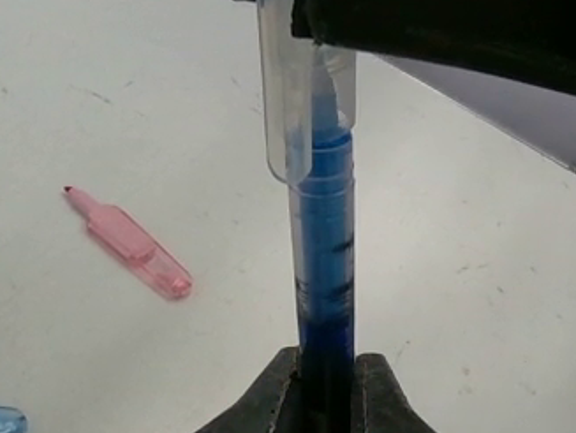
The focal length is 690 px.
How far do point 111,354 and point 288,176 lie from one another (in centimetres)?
35.6

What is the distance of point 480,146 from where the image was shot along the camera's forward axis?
70.4 centimetres

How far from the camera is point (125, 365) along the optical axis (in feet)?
1.399

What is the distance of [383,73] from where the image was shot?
746 mm

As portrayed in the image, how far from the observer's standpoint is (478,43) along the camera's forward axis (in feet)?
0.308

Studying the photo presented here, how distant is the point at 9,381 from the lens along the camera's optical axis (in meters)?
0.400

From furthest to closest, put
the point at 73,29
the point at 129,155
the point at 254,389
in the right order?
the point at 73,29 → the point at 129,155 → the point at 254,389

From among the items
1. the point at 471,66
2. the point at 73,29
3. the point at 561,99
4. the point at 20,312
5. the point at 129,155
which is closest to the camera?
the point at 471,66

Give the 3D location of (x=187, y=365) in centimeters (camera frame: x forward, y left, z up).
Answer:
(43.7, 6.3, -9.4)

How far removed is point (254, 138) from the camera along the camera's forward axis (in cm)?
61.1

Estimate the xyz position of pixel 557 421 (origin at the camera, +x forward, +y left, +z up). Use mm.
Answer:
(484, -199, -151)

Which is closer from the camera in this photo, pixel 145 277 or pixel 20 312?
pixel 20 312

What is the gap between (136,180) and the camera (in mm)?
537

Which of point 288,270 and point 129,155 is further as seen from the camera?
point 129,155

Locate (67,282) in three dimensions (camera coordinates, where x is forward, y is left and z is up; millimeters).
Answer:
(457, 140, -43)

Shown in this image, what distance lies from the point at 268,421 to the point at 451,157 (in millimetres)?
606

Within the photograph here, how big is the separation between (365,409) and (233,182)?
0.468 meters

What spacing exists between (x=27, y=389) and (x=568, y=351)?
0.400 metres

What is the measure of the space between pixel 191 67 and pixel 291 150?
57.7 centimetres

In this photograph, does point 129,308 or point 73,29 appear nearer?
point 129,308

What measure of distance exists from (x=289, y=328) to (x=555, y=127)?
1.510ft

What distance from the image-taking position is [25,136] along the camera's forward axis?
53.8 cm

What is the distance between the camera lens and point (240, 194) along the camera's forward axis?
0.558m
